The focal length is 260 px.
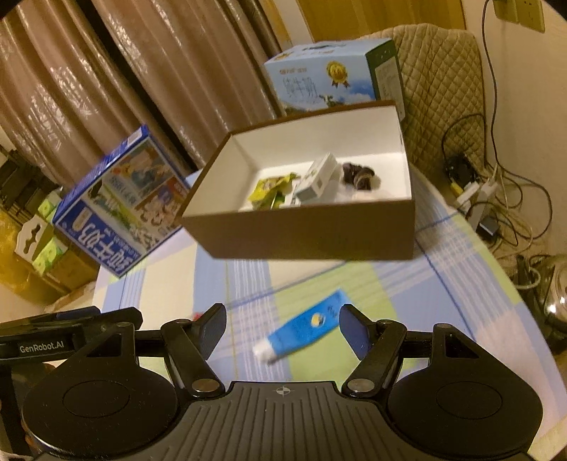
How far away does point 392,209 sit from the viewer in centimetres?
26.7

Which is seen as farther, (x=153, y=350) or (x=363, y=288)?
(x=363, y=288)

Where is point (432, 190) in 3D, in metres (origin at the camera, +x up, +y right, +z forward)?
(0.093, 0.249, 0.390)

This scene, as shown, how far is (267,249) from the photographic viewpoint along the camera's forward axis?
15.80 inches

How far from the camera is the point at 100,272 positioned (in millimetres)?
615

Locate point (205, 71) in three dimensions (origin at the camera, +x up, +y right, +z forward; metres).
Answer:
(0.958, -0.430, 1.192)

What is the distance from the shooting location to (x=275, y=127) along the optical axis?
0.489 meters

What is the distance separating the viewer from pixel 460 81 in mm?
531

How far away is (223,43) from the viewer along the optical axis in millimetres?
1081

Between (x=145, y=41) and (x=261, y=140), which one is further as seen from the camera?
(x=145, y=41)

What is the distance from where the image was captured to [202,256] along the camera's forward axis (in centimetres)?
49.4

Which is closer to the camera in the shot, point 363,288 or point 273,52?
point 363,288

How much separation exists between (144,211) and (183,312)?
0.234m

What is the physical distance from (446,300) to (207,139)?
1595 mm

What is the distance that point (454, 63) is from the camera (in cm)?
49.8

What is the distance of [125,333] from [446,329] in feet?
0.359

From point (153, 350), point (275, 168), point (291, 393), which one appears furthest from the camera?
point (275, 168)

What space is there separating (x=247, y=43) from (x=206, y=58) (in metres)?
0.247

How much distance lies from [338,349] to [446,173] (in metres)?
0.723

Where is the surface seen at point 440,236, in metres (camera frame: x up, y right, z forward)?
(0.013, 0.228, 0.338)

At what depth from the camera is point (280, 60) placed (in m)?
0.483

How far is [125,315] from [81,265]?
1.252 m

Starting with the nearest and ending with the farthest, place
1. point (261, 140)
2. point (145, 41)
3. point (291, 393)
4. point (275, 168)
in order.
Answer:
point (291, 393) → point (261, 140) → point (275, 168) → point (145, 41)
